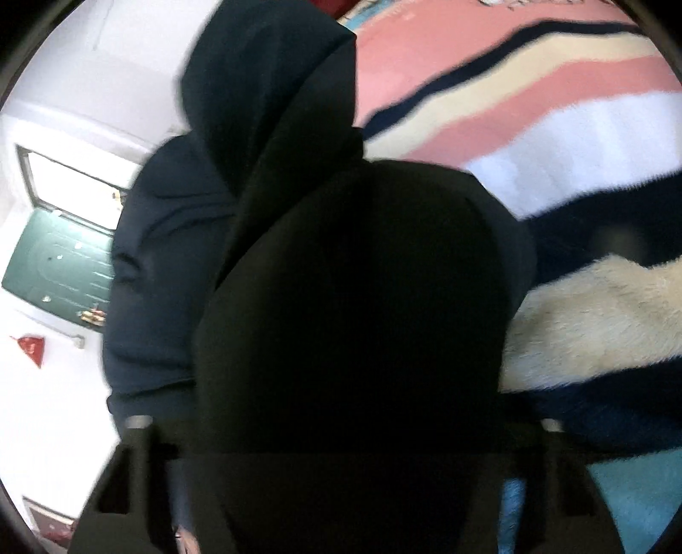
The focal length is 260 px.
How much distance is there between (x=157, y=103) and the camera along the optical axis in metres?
0.929

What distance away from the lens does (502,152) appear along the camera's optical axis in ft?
0.342

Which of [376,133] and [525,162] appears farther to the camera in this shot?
[376,133]

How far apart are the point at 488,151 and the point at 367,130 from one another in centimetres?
14.0

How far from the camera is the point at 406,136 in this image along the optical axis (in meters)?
0.168

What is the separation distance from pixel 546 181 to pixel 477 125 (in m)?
0.063

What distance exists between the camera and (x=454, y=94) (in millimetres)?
140

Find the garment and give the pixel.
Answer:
[264, 85]

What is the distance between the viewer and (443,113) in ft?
0.472

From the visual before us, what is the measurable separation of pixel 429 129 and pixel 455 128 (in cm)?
2.3

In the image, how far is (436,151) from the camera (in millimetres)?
141

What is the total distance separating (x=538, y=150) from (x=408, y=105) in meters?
0.134

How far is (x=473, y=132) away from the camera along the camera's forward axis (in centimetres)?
12.1

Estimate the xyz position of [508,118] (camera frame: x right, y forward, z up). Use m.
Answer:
(0.091, 0.103, 0.097)

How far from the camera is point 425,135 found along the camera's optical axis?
15.2 centimetres

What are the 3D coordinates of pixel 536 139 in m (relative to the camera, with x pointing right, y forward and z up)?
(0.094, 0.088, 0.075)

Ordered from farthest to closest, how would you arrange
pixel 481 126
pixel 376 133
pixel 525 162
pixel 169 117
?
pixel 169 117
pixel 376 133
pixel 481 126
pixel 525 162
